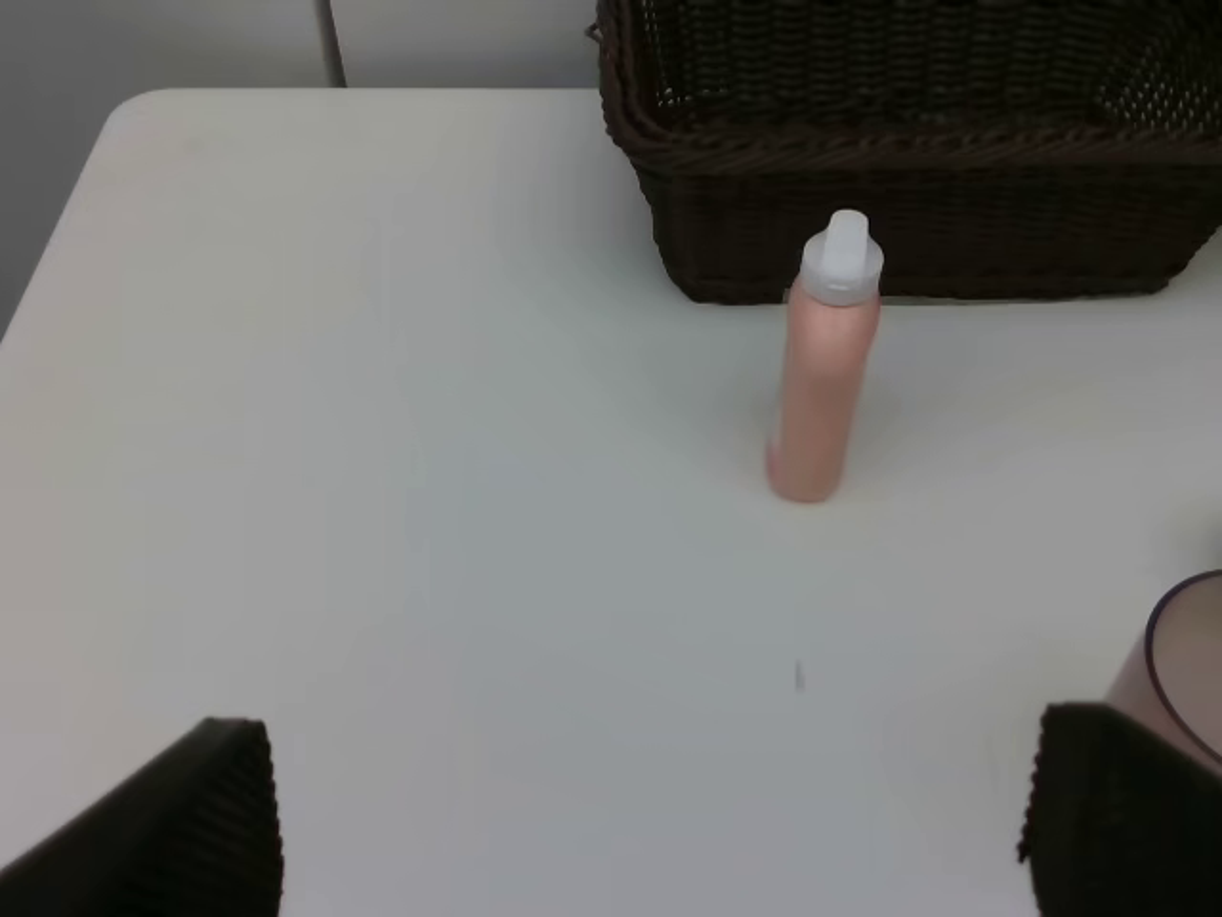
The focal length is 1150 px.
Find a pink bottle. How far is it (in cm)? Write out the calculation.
Location: (833, 297)
Endpoints: (785, 350), (866, 361)
Span in pixels = sqrt((866 - 785)**2 + (361 - 350)**2) = 82 px
Real span ~ 2.9 cm
Depth = focal length * real span / span in pixels = 1150 * 2.9 / 82 = 40.7 cm
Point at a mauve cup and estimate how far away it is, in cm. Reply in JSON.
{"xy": [1186, 629], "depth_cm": 32.2}
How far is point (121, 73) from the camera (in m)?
0.686
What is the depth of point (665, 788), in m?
0.386
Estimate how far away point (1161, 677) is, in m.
0.321
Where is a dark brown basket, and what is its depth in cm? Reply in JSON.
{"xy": [1024, 148], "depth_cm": 45.6}
